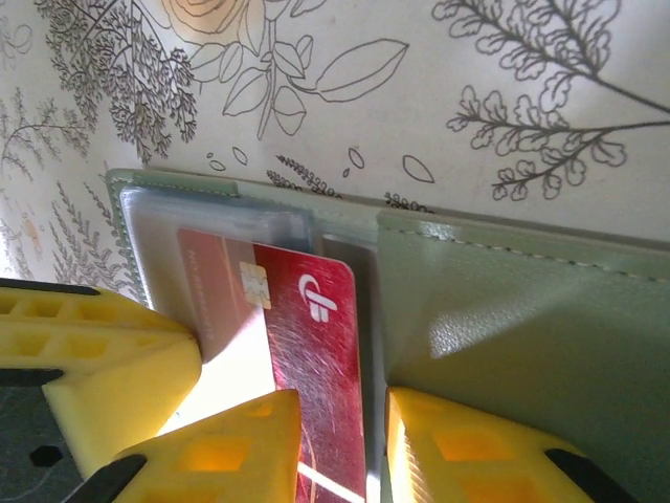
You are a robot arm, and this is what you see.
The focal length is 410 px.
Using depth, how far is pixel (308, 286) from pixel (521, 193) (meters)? Roughly 0.044 m in a straight line.
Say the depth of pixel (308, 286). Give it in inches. Roughly 3.3 in from the viewpoint.
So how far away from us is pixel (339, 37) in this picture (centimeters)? Roughly 7.3 cm from the viewpoint.
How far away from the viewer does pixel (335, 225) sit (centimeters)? The camera is 8.4 cm from pixel (335, 225).
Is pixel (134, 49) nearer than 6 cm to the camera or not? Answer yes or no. no
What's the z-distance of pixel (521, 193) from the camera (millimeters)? It's 64 mm away.
